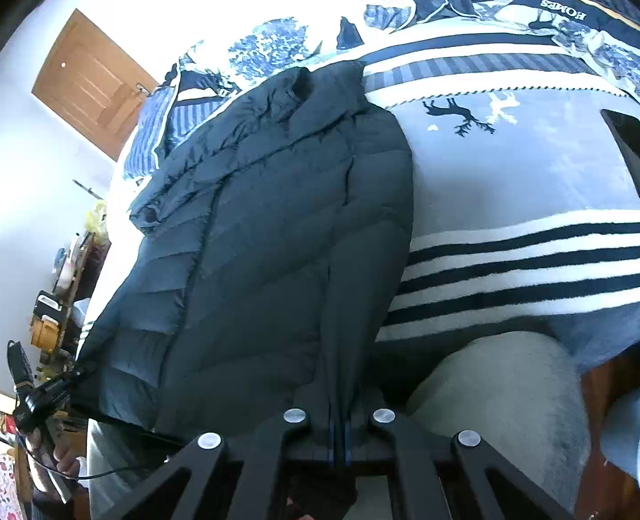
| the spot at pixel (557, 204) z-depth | 16.9 cm |
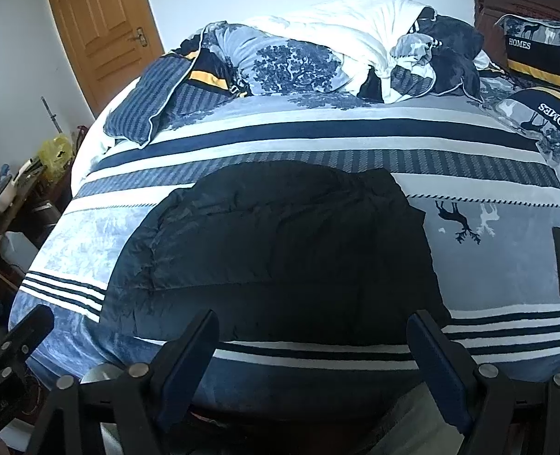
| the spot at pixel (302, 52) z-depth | 84.4 cm |
